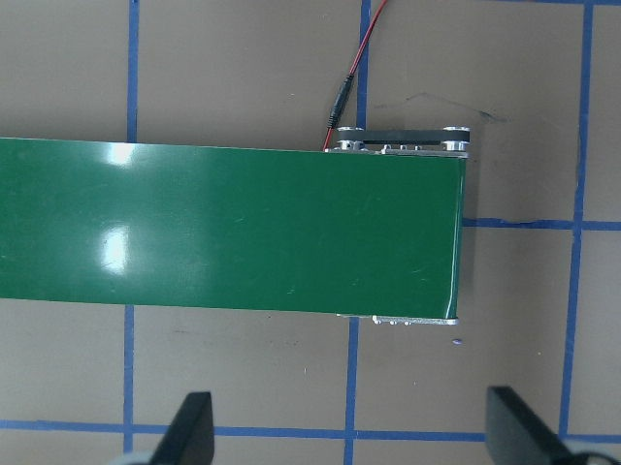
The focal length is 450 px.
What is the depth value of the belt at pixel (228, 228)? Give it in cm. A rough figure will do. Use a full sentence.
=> Relative to the camera, the belt at pixel (228, 228) sits at a depth of 41 cm.
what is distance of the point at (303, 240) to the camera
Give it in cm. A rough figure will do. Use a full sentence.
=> Relative to the camera, the point at (303, 240) sits at a depth of 42 cm.
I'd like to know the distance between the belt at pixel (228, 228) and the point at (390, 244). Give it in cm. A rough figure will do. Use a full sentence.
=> Going straight from the belt at pixel (228, 228) to the point at (390, 244) covers 15 cm.
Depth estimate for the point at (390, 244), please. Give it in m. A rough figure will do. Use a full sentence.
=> From the viewpoint of this photo, the point at (390, 244) is 0.42 m away.
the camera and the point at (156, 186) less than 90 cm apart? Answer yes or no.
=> yes
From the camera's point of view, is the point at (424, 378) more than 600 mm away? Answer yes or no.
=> no
